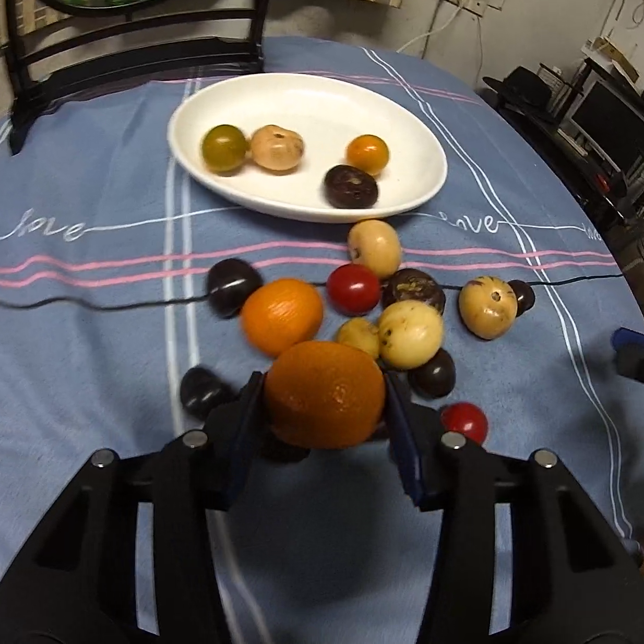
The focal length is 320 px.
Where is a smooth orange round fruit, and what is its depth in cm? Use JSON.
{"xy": [324, 390], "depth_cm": 10.0}
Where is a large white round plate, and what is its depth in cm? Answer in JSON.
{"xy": [330, 112], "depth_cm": 31.9}
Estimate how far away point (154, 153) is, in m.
0.244
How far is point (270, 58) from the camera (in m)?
0.397
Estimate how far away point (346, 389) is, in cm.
10.1
